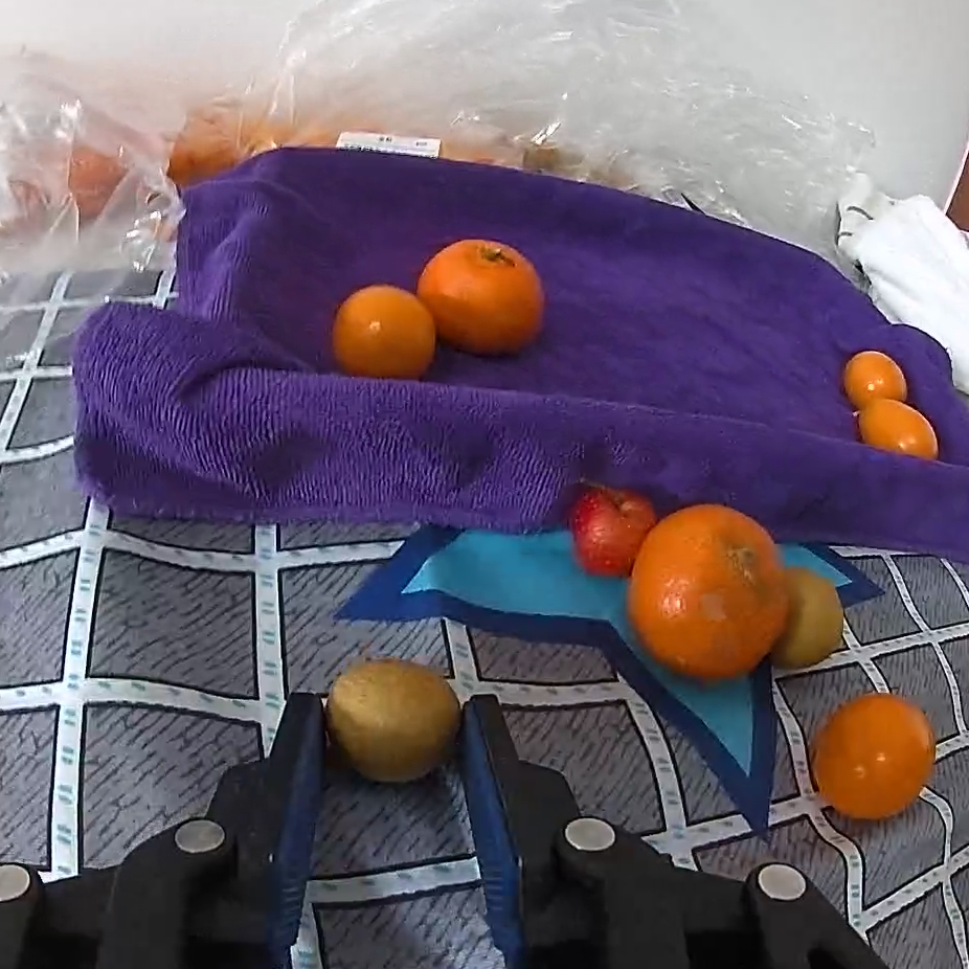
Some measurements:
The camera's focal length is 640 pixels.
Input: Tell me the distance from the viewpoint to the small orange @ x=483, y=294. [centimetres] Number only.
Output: 19
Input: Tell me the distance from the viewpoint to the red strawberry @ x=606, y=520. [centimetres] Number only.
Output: 15
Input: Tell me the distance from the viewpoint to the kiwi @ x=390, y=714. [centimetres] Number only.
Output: 11
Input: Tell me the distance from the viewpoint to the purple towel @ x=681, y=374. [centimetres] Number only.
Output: 23
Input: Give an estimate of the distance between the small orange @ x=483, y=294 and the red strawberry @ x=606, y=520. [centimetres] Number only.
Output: 9
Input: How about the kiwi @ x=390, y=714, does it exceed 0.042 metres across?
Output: Nope
